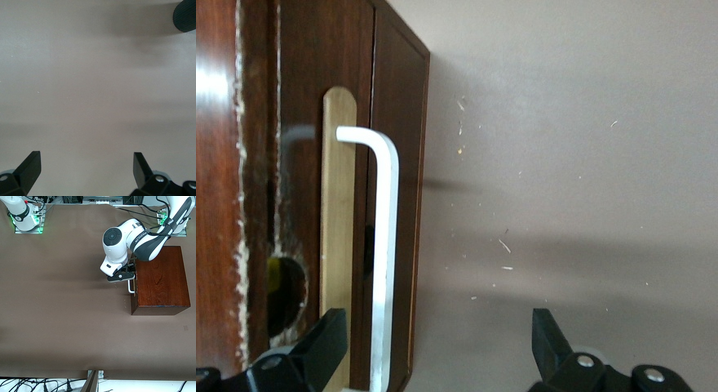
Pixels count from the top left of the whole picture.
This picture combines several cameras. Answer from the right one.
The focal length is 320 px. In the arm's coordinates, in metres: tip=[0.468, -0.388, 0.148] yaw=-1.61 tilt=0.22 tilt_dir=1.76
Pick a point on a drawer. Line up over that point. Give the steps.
Drawer: pixel (396, 163)
Where the gripper would land: (482, 240)
Offset right in the image: about -0.025 m
Offset up in the image: about 0.081 m
Image right, in the arm's axes = (cos(yaw), sin(yaw)) = (cos(-1.61), sin(-1.61)) = (-0.039, -0.999)
Image up, in the arm's axes = (-sin(yaw), cos(yaw)) = (0.999, -0.039)
Move = offset right * image right + offset up * image up = -0.025 * (-0.039, -0.999) + 0.081 * (0.999, -0.039) = (0.082, 0.022) m
Target = tip + move = (0.468, -0.388) + (0.082, 0.022) = (0.550, -0.366) m
Distance to move = sqrt(0.082^2 + 0.022^2) = 0.085 m
Lined up already (within 0.02 m)? 0.085 >= 0.02, so no
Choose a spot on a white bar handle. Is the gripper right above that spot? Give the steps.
White bar handle: pixel (383, 269)
Where the gripper would land: (482, 240)
Offset right in the image: about -0.029 m
Offset up in the image: about 0.026 m (measured parallel to the ground, though from here the point appears below the landing spot)
Image right, in the arm's axes = (cos(yaw), sin(yaw)) = (cos(-1.61), sin(-1.61)) = (-0.039, -0.999)
Image up, in the arm's axes = (-sin(yaw), cos(yaw)) = (0.999, -0.039)
Move = offset right * image right + offset up * image up = -0.029 * (-0.039, -0.999) + 0.026 * (0.999, -0.039) = (0.027, 0.028) m
Target = tip + move = (0.468, -0.388) + (0.027, 0.028) = (0.495, -0.360) m
Distance to move = sqrt(0.027^2 + 0.028^2) = 0.039 m
Lined up (within 0.02 m)? 0.039 >= 0.02, so no
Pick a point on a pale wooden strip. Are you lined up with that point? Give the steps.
Pale wooden strip: pixel (337, 212)
Where the gripper would land: (482, 240)
Offset right in the image: about -0.056 m
Offset up in the image: about 0.056 m
Image right, in the arm's axes = (cos(yaw), sin(yaw)) = (cos(-1.61), sin(-1.61)) = (-0.039, -0.999)
Image up, in the arm's axes = (-sin(yaw), cos(yaw)) = (0.999, -0.039)
Move = offset right * image right + offset up * image up = -0.056 * (-0.039, -0.999) + 0.056 * (0.999, -0.039) = (0.058, 0.054) m
Target = tip + move = (0.468, -0.388) + (0.058, 0.054) = (0.526, -0.334) m
Distance to move = sqrt(0.058^2 + 0.054^2) = 0.079 m
Lined up (within 0.02 m)? 0.079 >= 0.02, so no
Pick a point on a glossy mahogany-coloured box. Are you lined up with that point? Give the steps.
Glossy mahogany-coloured box: pixel (220, 163)
Where the gripper would land: (482, 240)
Offset right in the image: about -0.070 m
Offset up in the image: about 0.083 m
Image right, in the arm's axes = (cos(yaw), sin(yaw)) = (cos(-1.61), sin(-1.61)) = (-0.039, -0.999)
Image up, in the arm's axes = (-sin(yaw), cos(yaw)) = (0.999, -0.039)
Move = offset right * image right + offset up * image up = -0.070 * (-0.039, -0.999) + 0.083 * (0.999, -0.039) = (0.086, 0.067) m
Target = tip + move = (0.468, -0.388) + (0.086, 0.067) = (0.554, -0.321) m
Distance to move = sqrt(0.086^2 + 0.067^2) = 0.109 m
Lined up (within 0.02 m)? 0.109 >= 0.02, so no
